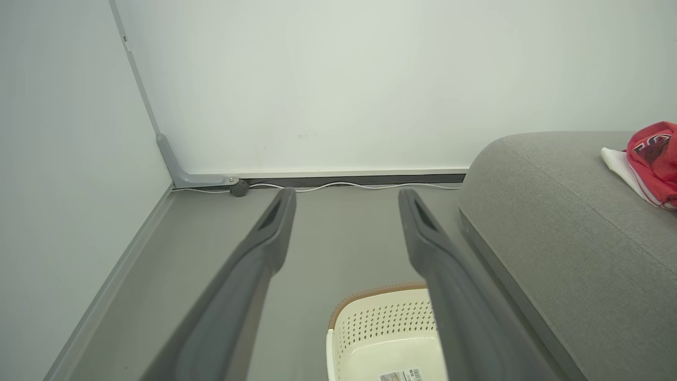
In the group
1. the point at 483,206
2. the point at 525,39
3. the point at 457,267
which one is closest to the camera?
the point at 457,267

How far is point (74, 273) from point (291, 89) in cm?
62.4

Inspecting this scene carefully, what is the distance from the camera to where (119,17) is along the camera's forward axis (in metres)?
0.56

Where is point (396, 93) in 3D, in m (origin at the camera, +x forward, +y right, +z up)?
(0.769, 0.174, 0.267)

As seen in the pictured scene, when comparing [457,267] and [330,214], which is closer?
[457,267]

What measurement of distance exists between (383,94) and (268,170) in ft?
1.46

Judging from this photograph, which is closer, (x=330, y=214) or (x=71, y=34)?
(x=71, y=34)

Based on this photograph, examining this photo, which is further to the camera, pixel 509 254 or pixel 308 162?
pixel 308 162

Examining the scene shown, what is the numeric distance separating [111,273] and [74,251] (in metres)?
0.12

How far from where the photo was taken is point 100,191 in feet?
1.69

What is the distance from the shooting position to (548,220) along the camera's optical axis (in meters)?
0.46

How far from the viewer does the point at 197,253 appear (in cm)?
68.0

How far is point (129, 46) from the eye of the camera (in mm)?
598

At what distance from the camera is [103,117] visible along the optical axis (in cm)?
52.3

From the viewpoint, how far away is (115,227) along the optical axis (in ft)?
1.83

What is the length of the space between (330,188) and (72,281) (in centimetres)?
68.7

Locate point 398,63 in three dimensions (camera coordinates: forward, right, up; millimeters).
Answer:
(716, 169, 335)

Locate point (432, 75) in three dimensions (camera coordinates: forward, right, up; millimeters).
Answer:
(747, 276, 313)

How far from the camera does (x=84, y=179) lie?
478 mm

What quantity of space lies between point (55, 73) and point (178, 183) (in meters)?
0.44

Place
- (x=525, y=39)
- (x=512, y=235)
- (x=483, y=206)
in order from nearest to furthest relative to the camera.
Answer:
(x=512, y=235) < (x=483, y=206) < (x=525, y=39)

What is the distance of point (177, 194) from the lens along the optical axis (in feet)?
2.81

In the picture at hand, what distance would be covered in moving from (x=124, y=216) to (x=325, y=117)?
22.63 inches
